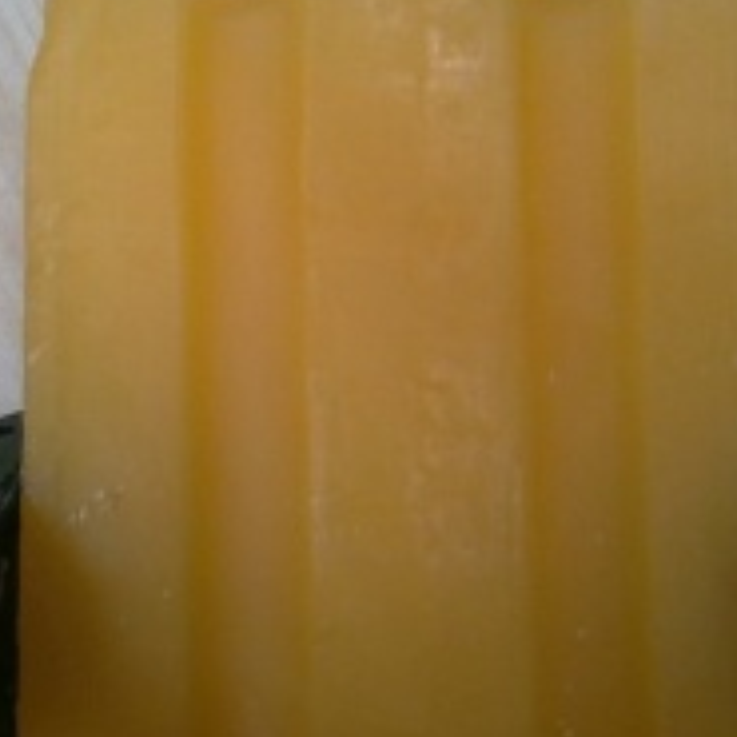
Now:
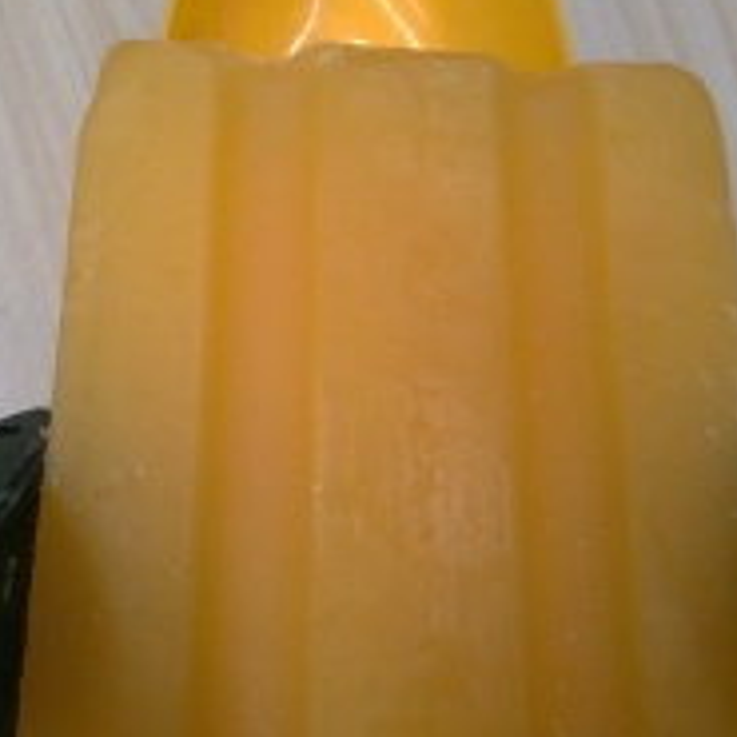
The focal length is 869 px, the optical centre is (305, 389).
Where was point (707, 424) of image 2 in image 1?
moved
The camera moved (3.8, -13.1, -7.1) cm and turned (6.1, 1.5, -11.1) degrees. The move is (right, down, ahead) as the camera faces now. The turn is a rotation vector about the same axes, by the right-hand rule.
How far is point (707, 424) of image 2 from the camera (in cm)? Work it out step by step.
Match in image 1: it moved, so can't triangulate
Estimated depth ≈ 8.0 cm
